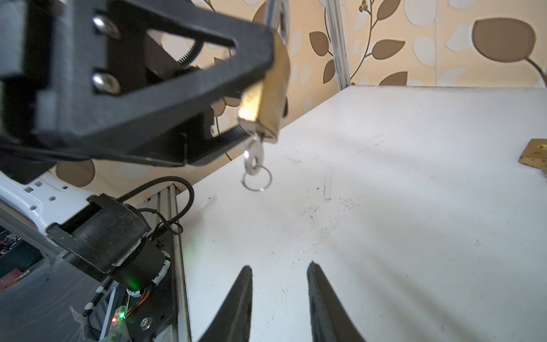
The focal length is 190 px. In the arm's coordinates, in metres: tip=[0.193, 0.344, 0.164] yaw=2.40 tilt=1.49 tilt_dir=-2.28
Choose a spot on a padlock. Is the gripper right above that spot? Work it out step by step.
Padlock: at (265, 95)
Going straight down, the gripper lands: below the image
Error right in the image ~ 0.018 m
Error up in the image ~ 0.032 m
Image right, in the arm's axes = (cos(yaw), sin(yaw)) = (cos(2.40), sin(2.40)) = (-0.737, 0.675)
Image up, in the arm's axes = (-sin(yaw), cos(yaw)) = (-0.675, -0.737)
Move = error right * image right + error up * image up = 0.018 * (-0.737, 0.675) + 0.032 * (-0.675, -0.737) = (-0.035, -0.011) m
Goal = tip + move = (0.193, 0.344) + (-0.035, -0.011) = (0.158, 0.333) m
Length of the move = sqrt((-0.035)**2 + (-0.011)**2) = 0.037 m
Lined up (within 0.02 m)? 0.037 >= 0.02, so no
